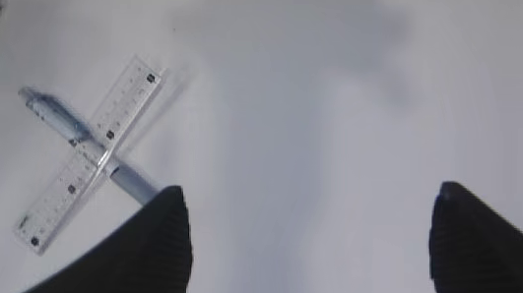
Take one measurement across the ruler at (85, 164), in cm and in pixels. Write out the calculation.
True span ≈ 16.1 cm
Edge pixels: (28, 245), (152, 70)
Span in pixels = sqrt((152 - 28)^2 + (245 - 70)^2) = 214 px
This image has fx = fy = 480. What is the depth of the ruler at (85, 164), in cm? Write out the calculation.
Distance = focal length * true span / span in pixels = 480 * 16.1 / 214 = 36.1 cm
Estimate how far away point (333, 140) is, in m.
0.34
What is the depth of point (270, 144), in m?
0.34
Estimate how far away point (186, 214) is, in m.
0.12
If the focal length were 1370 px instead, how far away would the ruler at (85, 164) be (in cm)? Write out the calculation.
Distance = focal length * true span / span in pixels = 1370 * 16.1 / 214 = 103.1 cm
